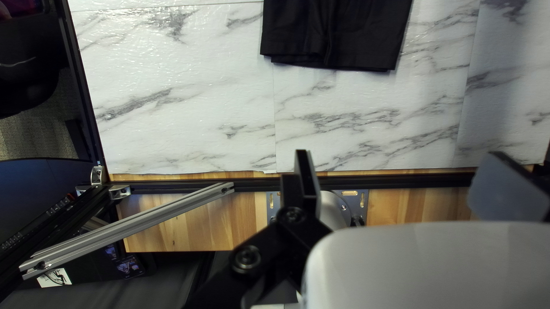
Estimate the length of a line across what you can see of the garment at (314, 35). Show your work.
Real span: about 20.8 cm
Edge pixels: (261, 35), (403, 35)
Apparent span = 403 - 261 = 142 px
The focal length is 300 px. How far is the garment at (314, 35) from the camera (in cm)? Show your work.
Distance from the camera = focal length * real span / apparent span = 300 * 20.8 / 142 = 43.9 cm
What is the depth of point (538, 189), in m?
0.113
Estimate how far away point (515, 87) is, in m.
0.480
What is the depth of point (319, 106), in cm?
49.9
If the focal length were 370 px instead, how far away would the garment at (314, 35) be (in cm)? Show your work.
Distance from the camera = focal length * real span / apparent span = 370 * 20.8 / 142 = 54.2 cm
